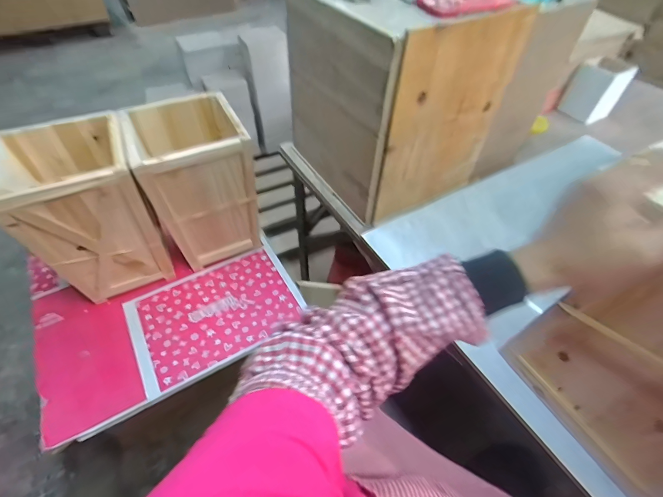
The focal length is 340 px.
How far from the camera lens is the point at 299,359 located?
0.26 meters

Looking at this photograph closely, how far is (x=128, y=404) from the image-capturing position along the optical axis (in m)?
0.74

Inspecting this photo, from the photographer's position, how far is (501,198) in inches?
32.53

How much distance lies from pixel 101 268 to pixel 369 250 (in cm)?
64.0

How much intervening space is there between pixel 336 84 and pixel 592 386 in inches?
23.93

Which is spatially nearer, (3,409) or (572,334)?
(572,334)

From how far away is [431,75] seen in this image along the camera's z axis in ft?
1.78

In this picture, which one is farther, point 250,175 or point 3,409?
point 3,409

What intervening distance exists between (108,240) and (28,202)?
0.17m

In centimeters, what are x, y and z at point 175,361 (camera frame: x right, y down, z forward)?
(-36.9, 26.8, 80.9)

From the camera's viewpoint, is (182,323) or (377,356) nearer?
(377,356)

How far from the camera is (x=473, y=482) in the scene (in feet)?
1.90

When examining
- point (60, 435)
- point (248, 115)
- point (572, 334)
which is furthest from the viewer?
point (248, 115)

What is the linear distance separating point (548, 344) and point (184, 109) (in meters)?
0.90

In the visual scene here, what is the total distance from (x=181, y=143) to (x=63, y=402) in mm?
650

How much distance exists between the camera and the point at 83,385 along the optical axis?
0.76m

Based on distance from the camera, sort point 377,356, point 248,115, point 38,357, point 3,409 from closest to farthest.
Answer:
1. point 377,356
2. point 38,357
3. point 3,409
4. point 248,115

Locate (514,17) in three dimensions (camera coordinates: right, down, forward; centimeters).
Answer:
(27.9, -35.2, 52.0)

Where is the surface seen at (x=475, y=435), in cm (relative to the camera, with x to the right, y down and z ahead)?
(44.4, 57.6, 105.4)

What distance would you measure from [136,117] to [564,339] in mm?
948

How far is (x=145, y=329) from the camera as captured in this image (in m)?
0.86

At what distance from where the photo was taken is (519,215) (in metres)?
0.79

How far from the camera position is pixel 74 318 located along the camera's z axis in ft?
2.86
